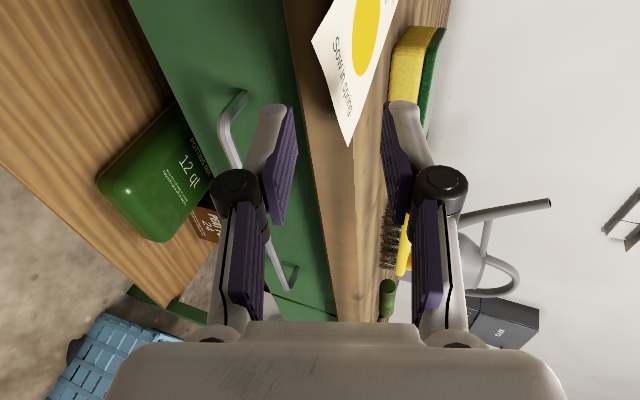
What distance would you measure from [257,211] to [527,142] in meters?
0.859

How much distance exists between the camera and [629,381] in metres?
1.430

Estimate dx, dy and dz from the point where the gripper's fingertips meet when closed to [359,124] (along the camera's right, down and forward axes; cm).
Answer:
(1.8, -2.7, 8.1)

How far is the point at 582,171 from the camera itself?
799 mm

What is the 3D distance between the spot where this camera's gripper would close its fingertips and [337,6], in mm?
59

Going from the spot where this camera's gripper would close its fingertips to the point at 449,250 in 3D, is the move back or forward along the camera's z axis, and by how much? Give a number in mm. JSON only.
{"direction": "back", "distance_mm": 51}

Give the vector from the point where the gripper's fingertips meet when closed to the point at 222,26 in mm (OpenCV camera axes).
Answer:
(-70, -92, 88)

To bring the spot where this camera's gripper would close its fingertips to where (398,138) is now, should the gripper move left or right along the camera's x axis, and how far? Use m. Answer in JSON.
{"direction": "right", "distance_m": 0.020}

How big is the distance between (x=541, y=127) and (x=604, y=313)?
81.8 cm

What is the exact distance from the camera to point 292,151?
13.8 centimetres

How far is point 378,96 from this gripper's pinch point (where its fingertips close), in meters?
0.128

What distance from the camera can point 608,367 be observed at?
140.9cm

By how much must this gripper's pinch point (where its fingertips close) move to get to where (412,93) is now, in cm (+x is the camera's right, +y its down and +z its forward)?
(6.3, -6.1, 12.7)

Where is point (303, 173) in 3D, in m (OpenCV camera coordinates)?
(-0.015, -0.024, 0.308)

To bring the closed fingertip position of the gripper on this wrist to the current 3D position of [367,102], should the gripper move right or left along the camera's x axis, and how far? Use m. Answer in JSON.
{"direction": "right", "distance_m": 0.023}

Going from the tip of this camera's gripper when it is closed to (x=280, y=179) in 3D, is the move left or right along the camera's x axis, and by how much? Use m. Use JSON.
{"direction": "left", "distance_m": 0.020}

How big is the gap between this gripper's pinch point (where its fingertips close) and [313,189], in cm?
18.6

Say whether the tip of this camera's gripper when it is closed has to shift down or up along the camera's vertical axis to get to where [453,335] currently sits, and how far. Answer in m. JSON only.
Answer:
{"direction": "down", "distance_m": 0.047}

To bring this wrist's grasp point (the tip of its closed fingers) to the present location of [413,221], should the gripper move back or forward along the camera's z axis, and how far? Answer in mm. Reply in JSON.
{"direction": "back", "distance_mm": 26}

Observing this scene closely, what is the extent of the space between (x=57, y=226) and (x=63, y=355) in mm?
424
